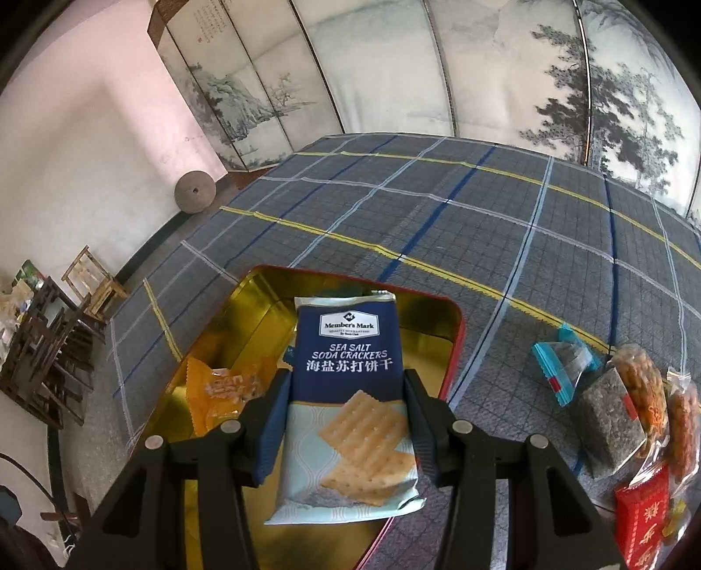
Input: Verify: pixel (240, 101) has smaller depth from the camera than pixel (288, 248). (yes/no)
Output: no
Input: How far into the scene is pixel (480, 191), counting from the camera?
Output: 27.7 cm
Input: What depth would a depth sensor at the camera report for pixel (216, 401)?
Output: 16.4 cm
